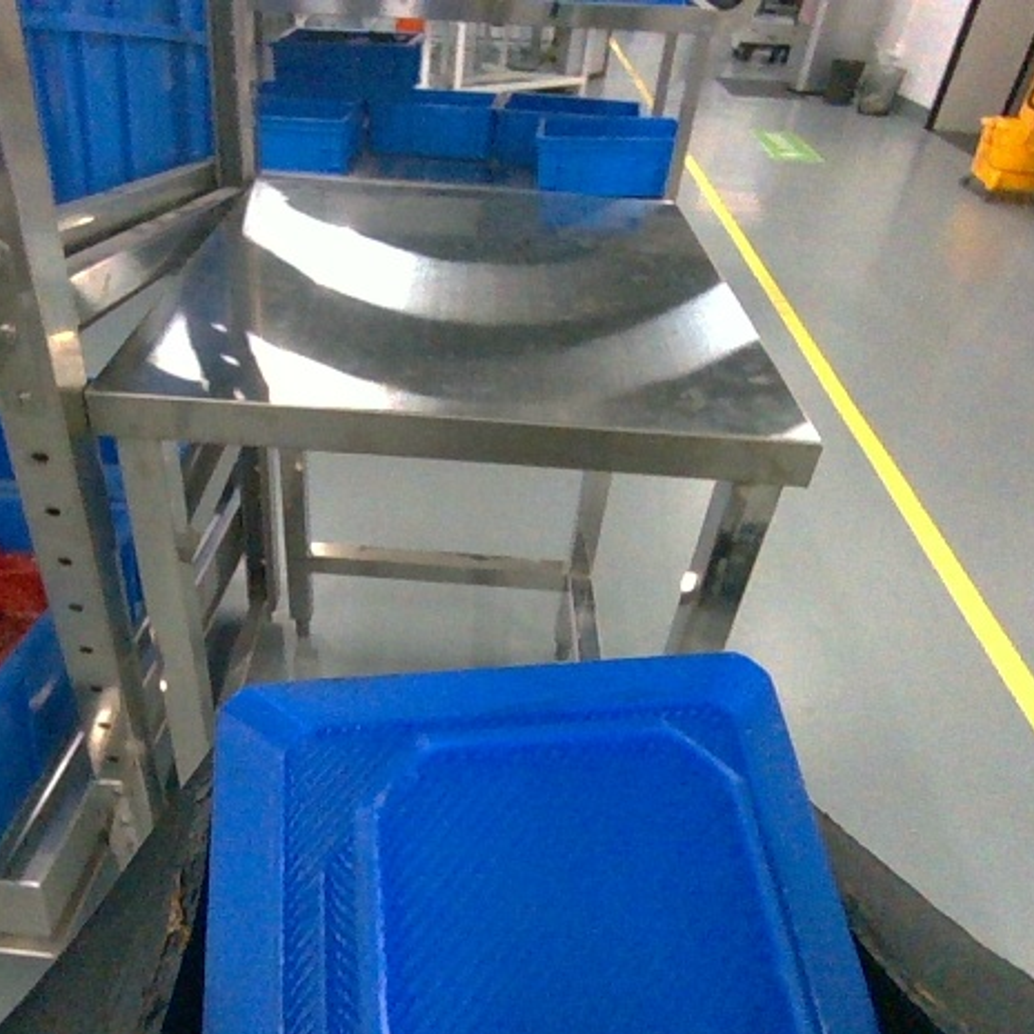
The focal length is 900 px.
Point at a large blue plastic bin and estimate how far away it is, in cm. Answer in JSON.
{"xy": [525, 866], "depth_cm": 6.6}
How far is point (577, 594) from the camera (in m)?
1.437
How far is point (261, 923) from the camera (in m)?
0.062
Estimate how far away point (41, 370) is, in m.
0.615
